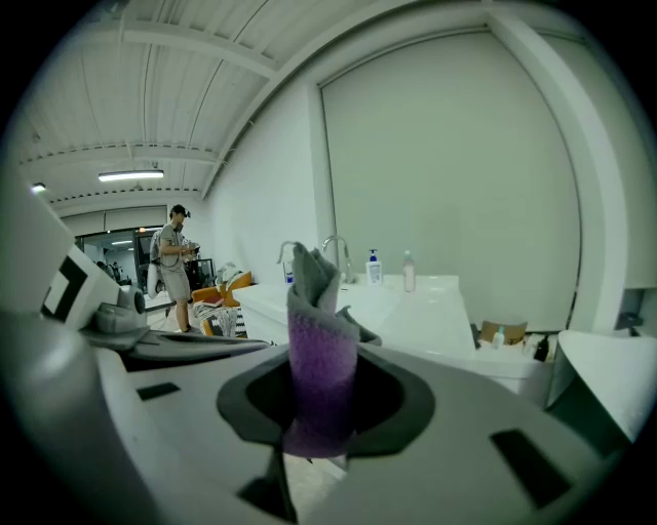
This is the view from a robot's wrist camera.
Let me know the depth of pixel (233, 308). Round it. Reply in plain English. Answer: Looking through the camera, pixel (233, 308) is about 4 feet away.
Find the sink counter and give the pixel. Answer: (411, 314)
